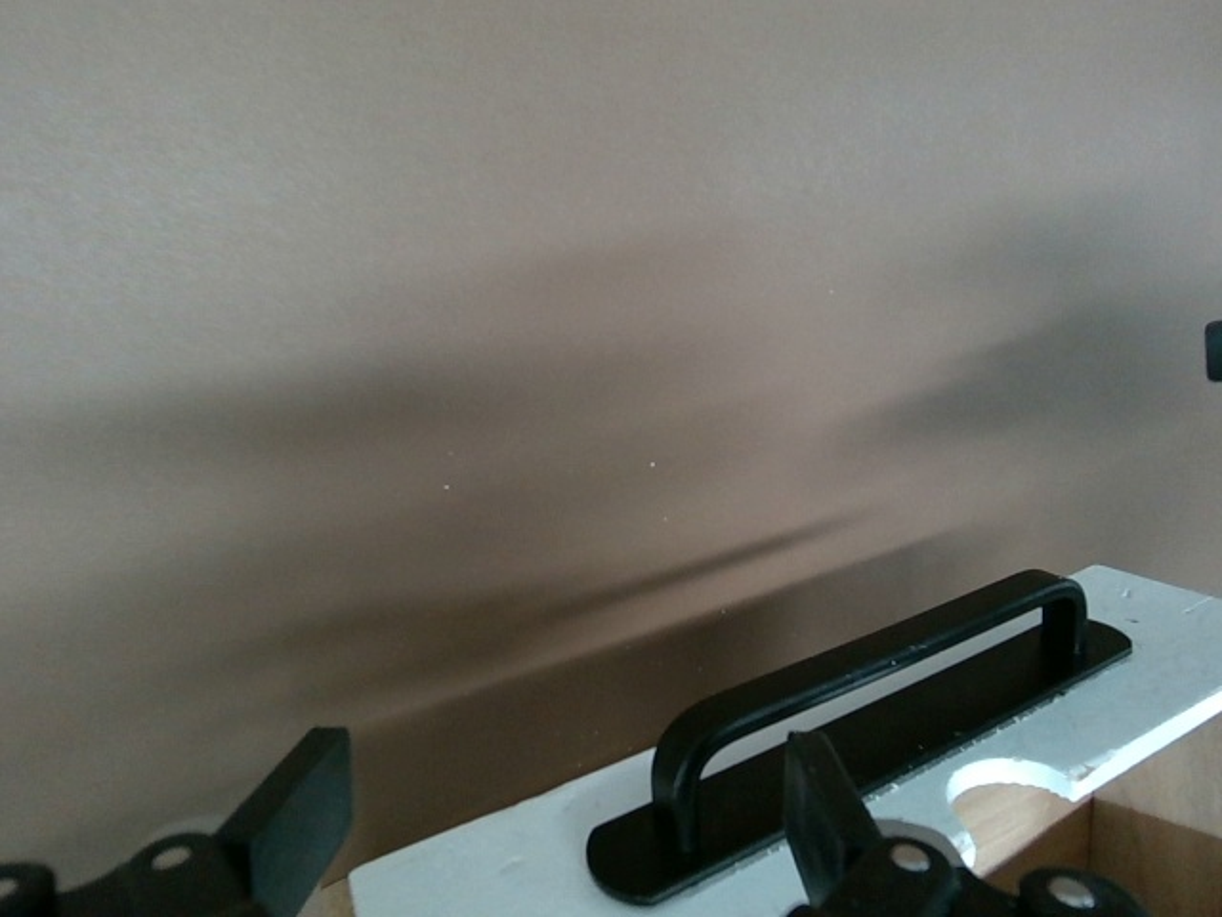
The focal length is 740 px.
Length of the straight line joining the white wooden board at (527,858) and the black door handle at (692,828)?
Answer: 0.048m.
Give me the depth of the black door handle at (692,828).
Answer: 0.196m.
